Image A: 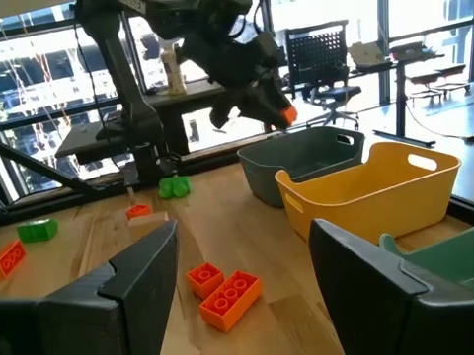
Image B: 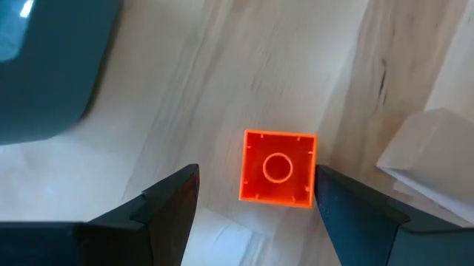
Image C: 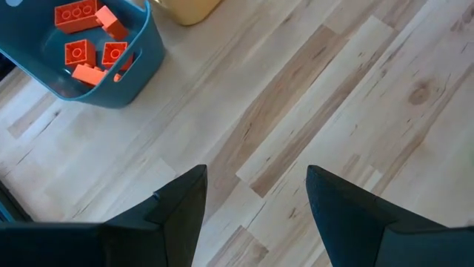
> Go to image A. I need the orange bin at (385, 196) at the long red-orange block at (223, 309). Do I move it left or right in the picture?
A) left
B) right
A
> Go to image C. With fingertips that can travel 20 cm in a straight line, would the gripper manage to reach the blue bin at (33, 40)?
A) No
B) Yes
A
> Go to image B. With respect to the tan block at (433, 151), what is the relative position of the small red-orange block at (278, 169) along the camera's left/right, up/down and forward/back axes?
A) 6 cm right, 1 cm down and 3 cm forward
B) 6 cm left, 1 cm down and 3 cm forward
B
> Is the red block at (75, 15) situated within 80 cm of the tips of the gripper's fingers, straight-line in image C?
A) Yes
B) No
A
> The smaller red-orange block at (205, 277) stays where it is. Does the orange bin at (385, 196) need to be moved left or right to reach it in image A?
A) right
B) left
B
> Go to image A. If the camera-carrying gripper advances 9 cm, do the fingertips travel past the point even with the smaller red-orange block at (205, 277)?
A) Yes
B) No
B
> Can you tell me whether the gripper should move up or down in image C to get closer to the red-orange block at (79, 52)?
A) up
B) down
A
